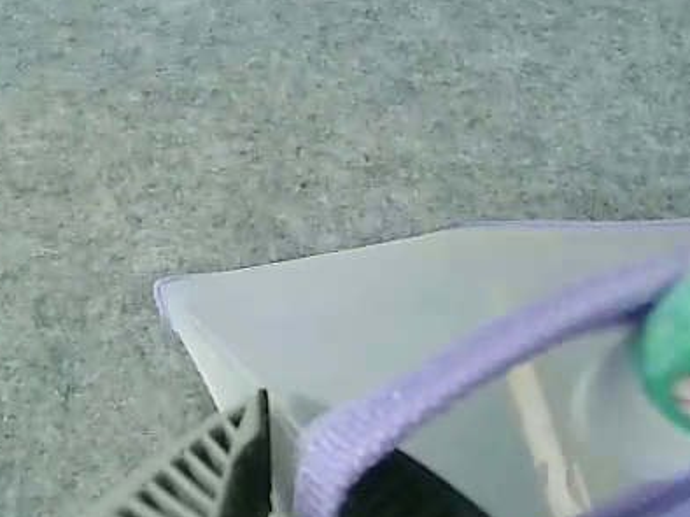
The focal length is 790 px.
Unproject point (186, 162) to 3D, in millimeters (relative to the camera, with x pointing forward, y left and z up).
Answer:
(332, 67, 40)

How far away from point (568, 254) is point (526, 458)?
0.085m

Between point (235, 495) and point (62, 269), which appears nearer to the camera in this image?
point (235, 495)

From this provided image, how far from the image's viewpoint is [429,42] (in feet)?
1.203

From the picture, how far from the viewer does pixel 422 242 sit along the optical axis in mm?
315

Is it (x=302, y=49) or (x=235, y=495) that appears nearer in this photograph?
(x=235, y=495)

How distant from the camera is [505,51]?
0.365 meters

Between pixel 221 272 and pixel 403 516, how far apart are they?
0.219 meters

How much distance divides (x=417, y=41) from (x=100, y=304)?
0.184 meters

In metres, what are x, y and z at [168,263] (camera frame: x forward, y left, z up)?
(0.310, 0.069, -0.002)

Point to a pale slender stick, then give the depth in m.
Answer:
(540, 428), 0.261 m

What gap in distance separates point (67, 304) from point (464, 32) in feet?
0.700

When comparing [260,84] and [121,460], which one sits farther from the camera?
[260,84]

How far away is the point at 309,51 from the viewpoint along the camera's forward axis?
0.362 meters

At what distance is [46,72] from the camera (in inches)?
13.83

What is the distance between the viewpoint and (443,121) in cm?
34.6

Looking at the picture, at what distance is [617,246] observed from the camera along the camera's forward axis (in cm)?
30.8

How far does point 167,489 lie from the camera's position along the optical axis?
101mm
